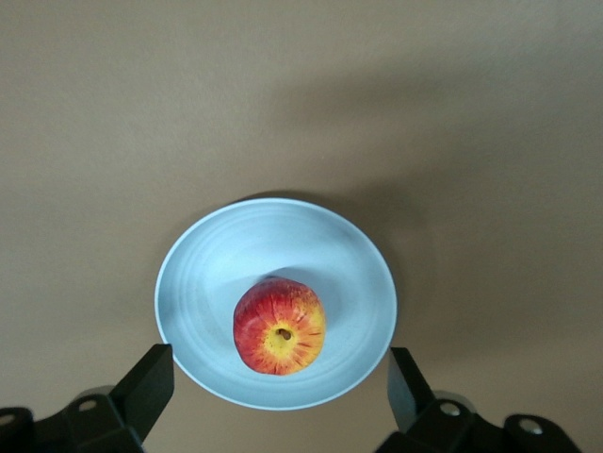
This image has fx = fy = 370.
**Question:** What's the depth of point (532, 346) in this frame?
**Answer:** 13 in

**Question:** depth from camera for point (319, 240)
**Answer:** 12 in

**Question:** Give me the depth of point (525, 363).
**Answer:** 14 in

**Question:** Is the camera closer to point (415, 31) than to point (73, 233)? Reply YES or NO.
**Answer:** YES

**Question:** distance from camera to point (301, 53)?
**Answer:** 10 in

**Question:** Can you tell how far point (313, 395) is from the camera?
**Answer:** 13 in

**Question:** Please determine how far apart point (313, 395) and point (532, 346) are.
**Answer:** 8 in

